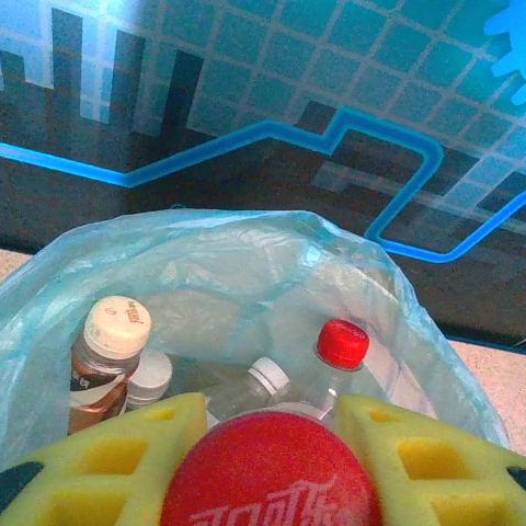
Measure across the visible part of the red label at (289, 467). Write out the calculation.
True size: about 2.7 cm
Endpoints: (180, 467), (363, 467)
Size in pixels = 363 - 180 = 183 px
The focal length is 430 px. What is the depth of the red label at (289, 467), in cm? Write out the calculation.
Depth = focal length * true size / size in pixels = 430 * 2.7 / 183 = 6.3 cm
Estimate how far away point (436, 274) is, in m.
0.545
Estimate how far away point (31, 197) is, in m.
0.435
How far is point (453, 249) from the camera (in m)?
0.502
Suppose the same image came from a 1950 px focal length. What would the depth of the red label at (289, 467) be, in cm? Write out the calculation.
Depth = focal length * true size / size in pixels = 1950 * 2.7 / 183 = 28.8 cm
